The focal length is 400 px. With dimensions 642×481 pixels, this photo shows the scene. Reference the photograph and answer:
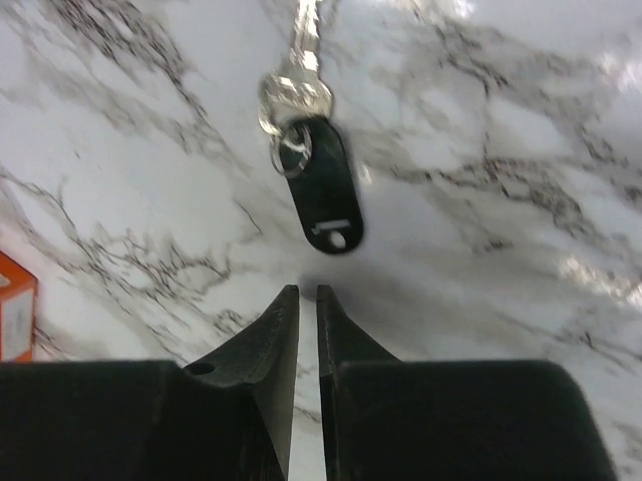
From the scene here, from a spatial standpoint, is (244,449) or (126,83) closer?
(244,449)

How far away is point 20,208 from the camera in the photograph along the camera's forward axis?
8.00 inches

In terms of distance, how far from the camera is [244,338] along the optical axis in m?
0.09

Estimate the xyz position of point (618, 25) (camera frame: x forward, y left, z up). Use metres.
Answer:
(0.090, -0.068, 0.050)

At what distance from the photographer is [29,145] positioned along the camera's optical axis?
0.593 ft

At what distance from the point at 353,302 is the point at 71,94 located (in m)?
0.14

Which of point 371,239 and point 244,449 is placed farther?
point 371,239

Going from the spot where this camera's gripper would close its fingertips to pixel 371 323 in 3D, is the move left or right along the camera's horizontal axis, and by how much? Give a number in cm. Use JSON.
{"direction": "right", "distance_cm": 2.4}

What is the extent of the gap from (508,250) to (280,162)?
79mm

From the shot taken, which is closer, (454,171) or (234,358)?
(234,358)

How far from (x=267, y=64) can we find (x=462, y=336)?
0.11m

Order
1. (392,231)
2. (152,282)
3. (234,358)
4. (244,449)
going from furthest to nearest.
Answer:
(152,282) → (392,231) → (234,358) → (244,449)

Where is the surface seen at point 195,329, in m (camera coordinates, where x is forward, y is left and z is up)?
(0.191, 0.062, -0.042)

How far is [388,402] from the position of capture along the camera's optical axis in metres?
0.03

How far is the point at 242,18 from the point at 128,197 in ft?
0.30

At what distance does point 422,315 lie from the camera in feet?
0.46

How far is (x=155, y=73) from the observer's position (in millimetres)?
140

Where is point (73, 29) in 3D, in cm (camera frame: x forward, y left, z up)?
(14.6, 9.3, 8.0)

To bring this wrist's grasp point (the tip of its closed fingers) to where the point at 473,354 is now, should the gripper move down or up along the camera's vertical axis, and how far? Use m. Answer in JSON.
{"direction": "down", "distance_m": 0.020}

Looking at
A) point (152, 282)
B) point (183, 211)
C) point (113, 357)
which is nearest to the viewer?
point (183, 211)

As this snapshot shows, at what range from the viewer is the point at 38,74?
0.528ft

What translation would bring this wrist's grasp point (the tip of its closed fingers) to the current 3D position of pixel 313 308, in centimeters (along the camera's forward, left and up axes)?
(0.9, -0.2, -0.7)

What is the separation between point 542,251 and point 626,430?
71 mm

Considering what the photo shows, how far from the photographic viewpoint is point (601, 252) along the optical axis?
11.1 centimetres

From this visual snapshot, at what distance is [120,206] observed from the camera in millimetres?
175

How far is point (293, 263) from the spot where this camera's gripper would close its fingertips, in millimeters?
13

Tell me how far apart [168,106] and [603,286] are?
15.6 centimetres
